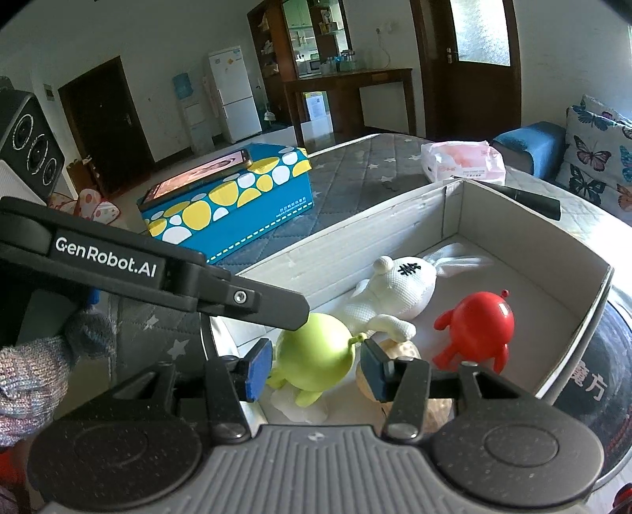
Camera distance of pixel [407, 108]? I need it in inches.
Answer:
84.1
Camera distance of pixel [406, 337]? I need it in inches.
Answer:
6.6
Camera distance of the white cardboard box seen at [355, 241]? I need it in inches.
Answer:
9.7
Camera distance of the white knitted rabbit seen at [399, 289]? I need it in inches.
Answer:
8.0
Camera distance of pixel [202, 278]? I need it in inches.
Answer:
3.8
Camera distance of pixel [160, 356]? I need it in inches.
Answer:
10.1
